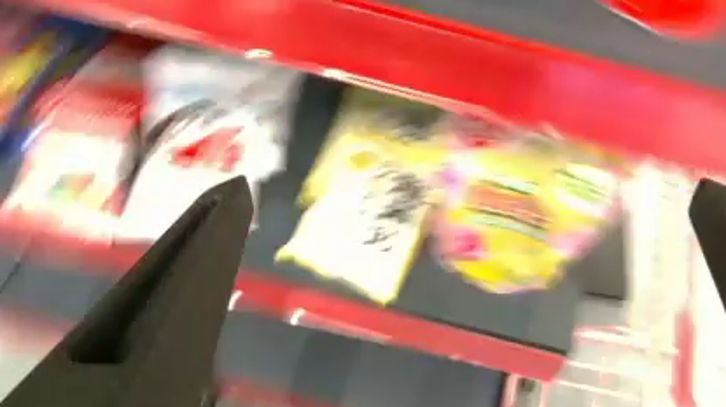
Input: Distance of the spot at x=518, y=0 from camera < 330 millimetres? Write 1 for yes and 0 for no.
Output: 1
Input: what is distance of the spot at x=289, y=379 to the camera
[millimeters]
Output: 958 millimetres
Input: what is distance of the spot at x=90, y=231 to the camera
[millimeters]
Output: 641 millimetres
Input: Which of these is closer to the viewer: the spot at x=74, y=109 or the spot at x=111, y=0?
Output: The spot at x=111, y=0
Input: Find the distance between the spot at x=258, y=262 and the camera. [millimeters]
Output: 641 millimetres
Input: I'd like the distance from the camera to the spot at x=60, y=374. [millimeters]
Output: 78 millimetres
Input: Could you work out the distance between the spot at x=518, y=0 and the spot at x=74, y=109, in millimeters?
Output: 573 millimetres
